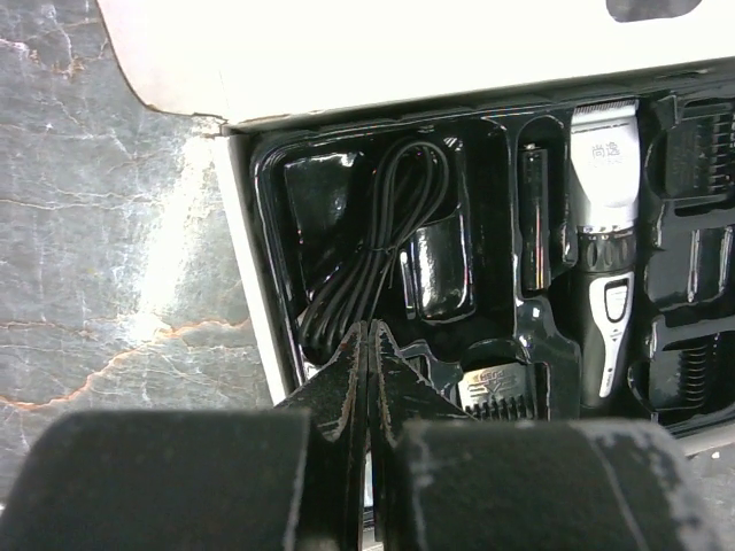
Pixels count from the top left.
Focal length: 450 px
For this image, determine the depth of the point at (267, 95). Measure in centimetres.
15.4
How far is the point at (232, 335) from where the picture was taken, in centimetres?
24.1
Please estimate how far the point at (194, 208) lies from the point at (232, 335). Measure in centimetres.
7.0
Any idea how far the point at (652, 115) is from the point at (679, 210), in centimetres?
4.9
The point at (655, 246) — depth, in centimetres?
22.0
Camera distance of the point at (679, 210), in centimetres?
21.9
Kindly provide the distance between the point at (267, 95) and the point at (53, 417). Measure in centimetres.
20.7
